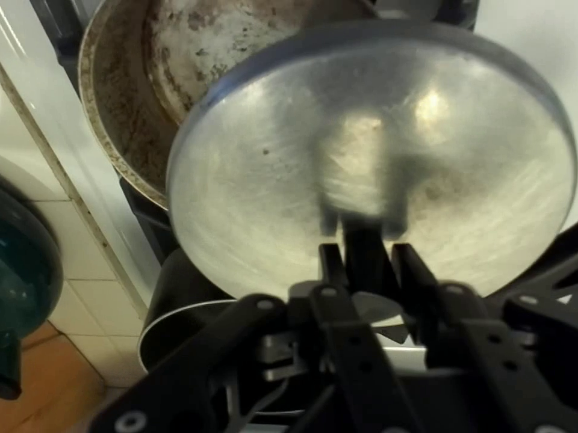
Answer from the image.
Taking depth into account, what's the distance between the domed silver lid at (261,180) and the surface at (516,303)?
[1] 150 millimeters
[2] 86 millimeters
2

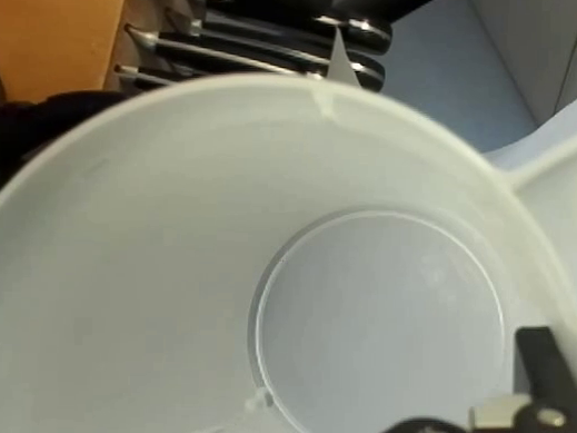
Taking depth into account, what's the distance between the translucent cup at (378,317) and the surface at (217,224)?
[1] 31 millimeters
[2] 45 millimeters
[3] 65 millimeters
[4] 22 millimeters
2

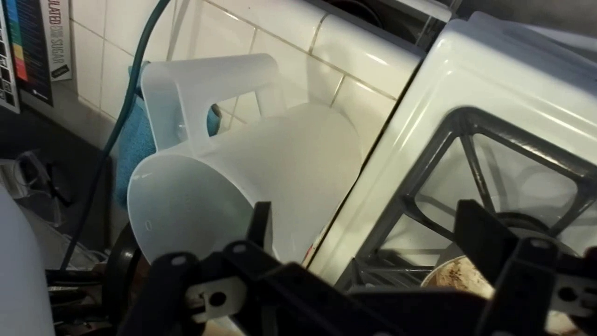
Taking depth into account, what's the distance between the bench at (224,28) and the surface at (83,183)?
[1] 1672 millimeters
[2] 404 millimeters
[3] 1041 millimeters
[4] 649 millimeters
2

